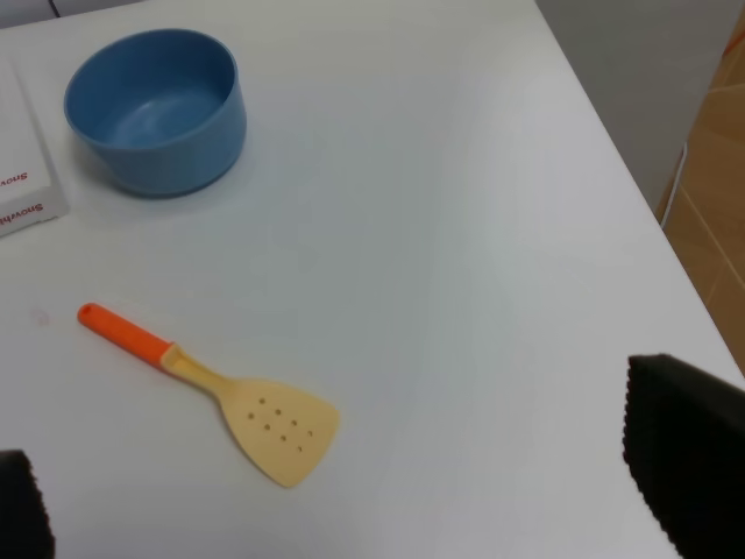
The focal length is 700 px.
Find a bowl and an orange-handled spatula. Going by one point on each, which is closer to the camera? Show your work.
Bowl: pixel (157, 111), depth ~ 52.3 cm
Orange-handled spatula: pixel (215, 393), depth ~ 37.5 cm
Depths: 37.5 < 52.3
Answer: orange-handled spatula
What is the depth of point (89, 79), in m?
0.486
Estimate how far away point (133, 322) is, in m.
0.420
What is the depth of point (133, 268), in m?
0.444
